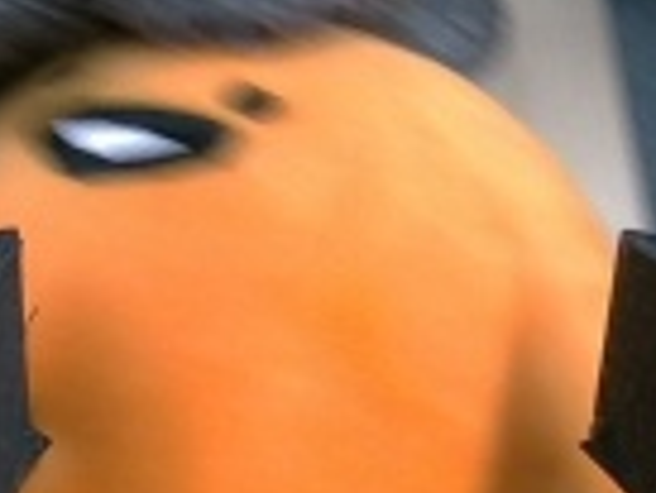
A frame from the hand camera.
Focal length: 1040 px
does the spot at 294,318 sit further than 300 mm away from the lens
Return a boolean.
False

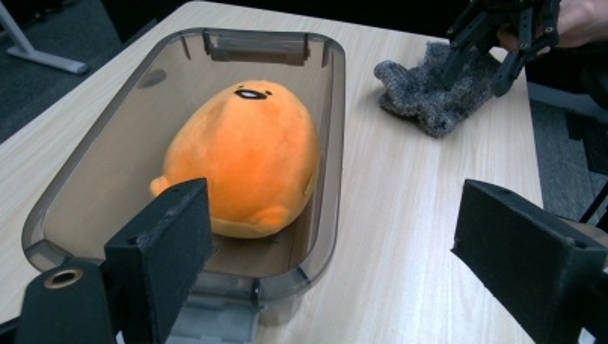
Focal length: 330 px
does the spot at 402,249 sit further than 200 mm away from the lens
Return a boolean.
True

